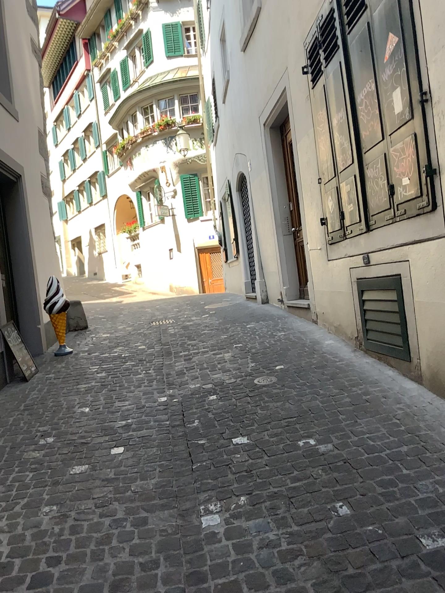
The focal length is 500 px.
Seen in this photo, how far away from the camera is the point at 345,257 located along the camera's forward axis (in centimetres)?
456

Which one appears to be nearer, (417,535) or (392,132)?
(417,535)

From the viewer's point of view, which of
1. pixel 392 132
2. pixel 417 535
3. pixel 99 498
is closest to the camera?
pixel 417 535

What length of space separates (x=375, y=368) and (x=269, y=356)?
3.50ft

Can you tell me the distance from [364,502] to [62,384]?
320 centimetres

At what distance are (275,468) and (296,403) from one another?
2.90ft

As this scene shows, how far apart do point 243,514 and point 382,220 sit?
7.69 feet

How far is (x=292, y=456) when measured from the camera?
272 cm

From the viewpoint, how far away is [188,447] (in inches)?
119

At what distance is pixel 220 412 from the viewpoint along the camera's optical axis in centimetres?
349

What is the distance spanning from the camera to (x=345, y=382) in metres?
3.77

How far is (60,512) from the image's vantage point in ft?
7.99

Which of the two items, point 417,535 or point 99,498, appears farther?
point 99,498

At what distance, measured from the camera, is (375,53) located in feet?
11.1

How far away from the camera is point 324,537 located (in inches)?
79.4

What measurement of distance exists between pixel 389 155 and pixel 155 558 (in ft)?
9.33

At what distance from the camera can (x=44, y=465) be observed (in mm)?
2975

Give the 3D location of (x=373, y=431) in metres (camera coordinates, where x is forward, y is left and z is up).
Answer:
(2.88, -0.87, -0.79)

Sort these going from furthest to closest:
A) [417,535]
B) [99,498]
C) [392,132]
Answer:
[392,132] → [99,498] → [417,535]

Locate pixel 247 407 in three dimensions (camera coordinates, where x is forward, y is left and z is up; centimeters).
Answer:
(351, -17, -80)

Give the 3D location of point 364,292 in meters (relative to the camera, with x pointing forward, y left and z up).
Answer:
(4.25, -1.20, 0.02)

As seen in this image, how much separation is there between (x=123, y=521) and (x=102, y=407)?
5.41 ft
